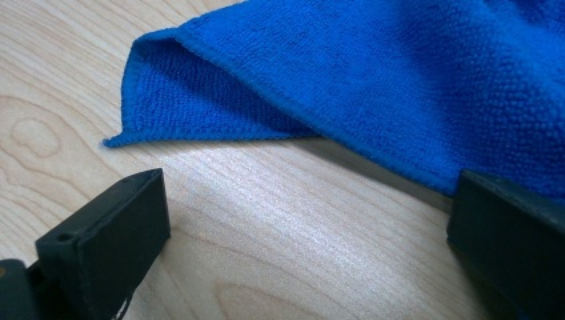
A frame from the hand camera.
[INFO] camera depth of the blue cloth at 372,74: 0.113 meters
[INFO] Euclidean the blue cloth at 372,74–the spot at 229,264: 0.087 meters
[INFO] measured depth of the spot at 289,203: 0.101 meters
